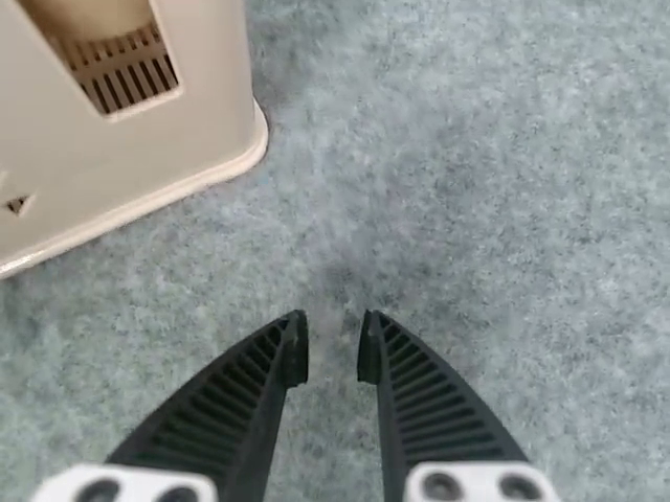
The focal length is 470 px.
Which one is more in the foreground, the spot at (148, 375) or the spot at (197, 473)? Answer in a sentence. -> Out of the spot at (148, 375) and the spot at (197, 473), closest to the camera is the spot at (197, 473).
For this image, determine the depth of the basket located at (127, 157). (Unit: millimetres) Answer in a sentence. -> The basket located at (127, 157) is at a depth of 142 millimetres.
Distance, the basket located at (127, 157) to the spot at (197, 473)? (Unit: millimetres) Answer in a sentence. -> In the real scene, the basket located at (127, 157) and the spot at (197, 473) are separated by 100 millimetres, point to point.
How far away does the spot at (641, 310) sit from the point where this was shot? (Unit: millimetres) Answer in a sentence. -> Measured from the camera, the spot at (641, 310) is 180 millimetres away.
